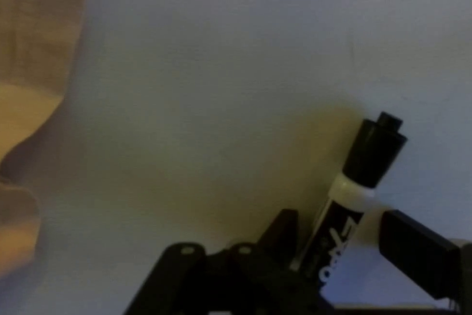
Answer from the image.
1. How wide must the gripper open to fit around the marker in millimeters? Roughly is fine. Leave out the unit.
18
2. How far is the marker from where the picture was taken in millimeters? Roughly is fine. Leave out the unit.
136
